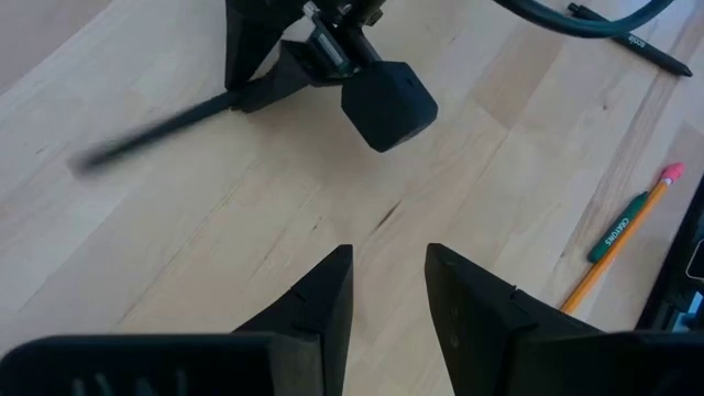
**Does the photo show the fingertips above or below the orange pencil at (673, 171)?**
below

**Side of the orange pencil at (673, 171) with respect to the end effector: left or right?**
right

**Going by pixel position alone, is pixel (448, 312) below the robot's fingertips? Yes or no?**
yes

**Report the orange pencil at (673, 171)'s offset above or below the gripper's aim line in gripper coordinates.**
down 3.1 centimeters

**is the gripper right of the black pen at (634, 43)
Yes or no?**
no

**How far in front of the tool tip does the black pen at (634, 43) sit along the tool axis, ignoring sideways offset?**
27.2 centimeters

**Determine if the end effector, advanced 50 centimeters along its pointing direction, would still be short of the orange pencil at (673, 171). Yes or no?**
no

